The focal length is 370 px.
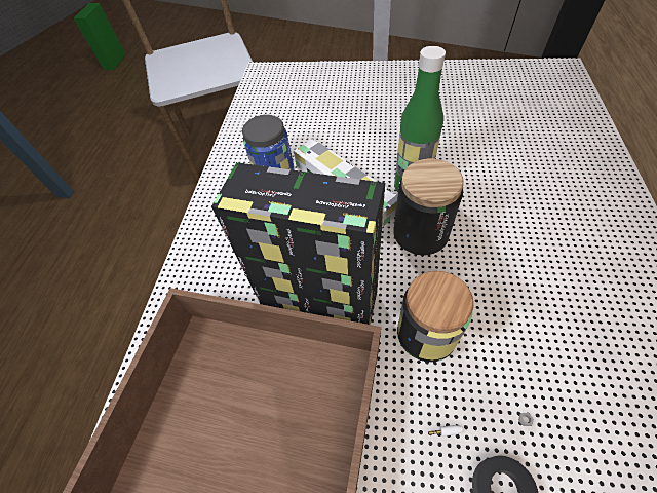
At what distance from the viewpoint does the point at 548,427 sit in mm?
418

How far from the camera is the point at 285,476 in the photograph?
407 millimetres

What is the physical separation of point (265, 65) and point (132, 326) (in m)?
1.077

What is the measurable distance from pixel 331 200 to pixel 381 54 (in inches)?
61.04

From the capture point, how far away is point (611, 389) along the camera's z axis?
436mm

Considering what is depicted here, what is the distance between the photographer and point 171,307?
0.474 metres

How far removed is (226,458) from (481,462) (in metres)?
0.281

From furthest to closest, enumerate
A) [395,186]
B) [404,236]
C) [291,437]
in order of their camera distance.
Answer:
1. [395,186]
2. [404,236]
3. [291,437]

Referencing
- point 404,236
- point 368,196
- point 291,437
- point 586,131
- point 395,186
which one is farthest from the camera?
point 586,131

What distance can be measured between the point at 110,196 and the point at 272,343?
1701 mm

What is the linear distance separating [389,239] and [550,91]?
0.510 m

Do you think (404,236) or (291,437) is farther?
(404,236)

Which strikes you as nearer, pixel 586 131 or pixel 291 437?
pixel 291 437

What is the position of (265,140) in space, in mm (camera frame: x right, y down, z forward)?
(-99, -167, 583)

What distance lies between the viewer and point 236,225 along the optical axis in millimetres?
364

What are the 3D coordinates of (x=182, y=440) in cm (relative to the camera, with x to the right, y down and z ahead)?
(-17.2, 22.7, 43.5)

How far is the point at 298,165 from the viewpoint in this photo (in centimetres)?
68.4

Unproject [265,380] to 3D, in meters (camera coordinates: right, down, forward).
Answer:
(-0.080, 0.169, 0.468)

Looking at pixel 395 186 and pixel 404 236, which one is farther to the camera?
pixel 395 186

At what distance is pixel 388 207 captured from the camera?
1.870 ft

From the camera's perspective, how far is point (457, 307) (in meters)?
0.395

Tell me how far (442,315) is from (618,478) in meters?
0.249

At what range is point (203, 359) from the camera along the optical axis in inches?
19.25
